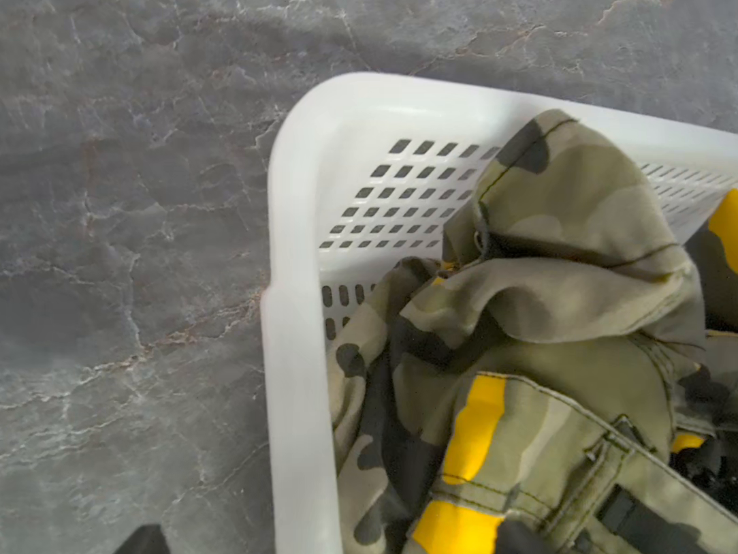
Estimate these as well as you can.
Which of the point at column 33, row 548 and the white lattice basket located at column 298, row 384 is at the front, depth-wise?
Should be the white lattice basket located at column 298, row 384.

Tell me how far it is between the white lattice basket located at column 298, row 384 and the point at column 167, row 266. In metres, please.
Around 0.116 metres.

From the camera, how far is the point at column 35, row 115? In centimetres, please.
The point at column 35, row 115 sits about 18.6 centimetres away.

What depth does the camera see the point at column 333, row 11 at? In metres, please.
Somewhere near 0.273 metres.

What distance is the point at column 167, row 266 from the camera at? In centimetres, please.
Somewhere near 20.4 centimetres.

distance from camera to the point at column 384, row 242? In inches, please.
Depth: 9.0 inches.

